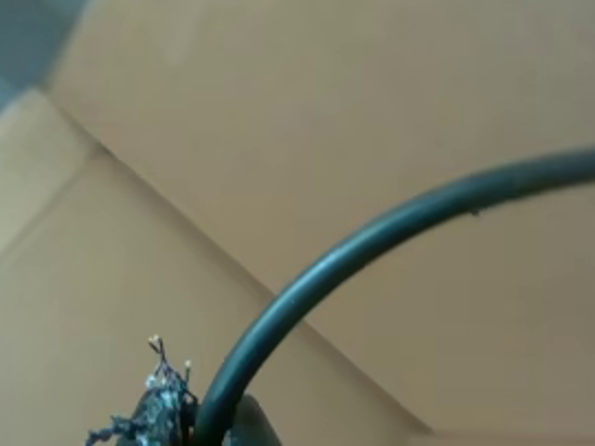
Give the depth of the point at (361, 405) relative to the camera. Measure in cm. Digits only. 115
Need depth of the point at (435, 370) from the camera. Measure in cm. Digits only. 96
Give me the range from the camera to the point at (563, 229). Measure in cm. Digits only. 62
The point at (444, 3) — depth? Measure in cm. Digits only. 49
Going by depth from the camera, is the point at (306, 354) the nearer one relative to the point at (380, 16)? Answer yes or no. No.
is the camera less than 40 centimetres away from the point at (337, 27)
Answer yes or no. No.
